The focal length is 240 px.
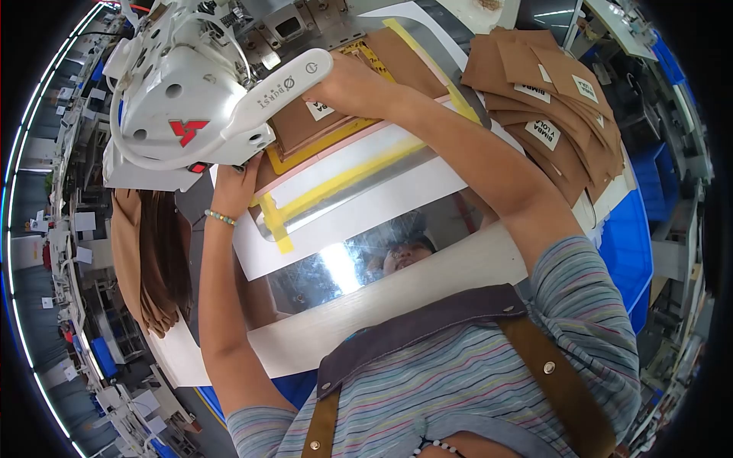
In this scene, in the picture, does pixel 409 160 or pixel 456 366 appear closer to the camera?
pixel 456 366

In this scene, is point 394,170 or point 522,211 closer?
point 522,211

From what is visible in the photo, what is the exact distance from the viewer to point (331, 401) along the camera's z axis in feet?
0.70

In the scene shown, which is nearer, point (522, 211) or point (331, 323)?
point (522, 211)

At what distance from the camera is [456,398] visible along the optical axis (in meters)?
0.16

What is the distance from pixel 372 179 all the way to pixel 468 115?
0.592 feet

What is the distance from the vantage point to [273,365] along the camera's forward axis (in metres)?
0.38

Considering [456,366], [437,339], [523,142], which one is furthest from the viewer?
[523,142]

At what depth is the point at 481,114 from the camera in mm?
290

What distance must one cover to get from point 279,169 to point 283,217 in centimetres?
7.4

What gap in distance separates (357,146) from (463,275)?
24.9 centimetres

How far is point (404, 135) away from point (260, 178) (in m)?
0.22

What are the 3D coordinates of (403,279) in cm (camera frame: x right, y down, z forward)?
(6.2, 6.2, 34.3)

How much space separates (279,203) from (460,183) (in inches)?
10.51

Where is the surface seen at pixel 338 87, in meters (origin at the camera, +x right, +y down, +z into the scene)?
(-0.030, -0.190, 0.251)

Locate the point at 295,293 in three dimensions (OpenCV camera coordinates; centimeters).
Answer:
(-10.4, 8.7, 35.2)

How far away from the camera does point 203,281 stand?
294 mm

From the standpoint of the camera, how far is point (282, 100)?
6.03 inches

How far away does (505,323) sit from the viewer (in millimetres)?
187

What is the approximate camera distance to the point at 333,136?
0.32 meters

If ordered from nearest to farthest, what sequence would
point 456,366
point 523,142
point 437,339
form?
1. point 456,366
2. point 437,339
3. point 523,142

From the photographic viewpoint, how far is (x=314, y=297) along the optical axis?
0.35m

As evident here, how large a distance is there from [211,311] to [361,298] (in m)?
0.23
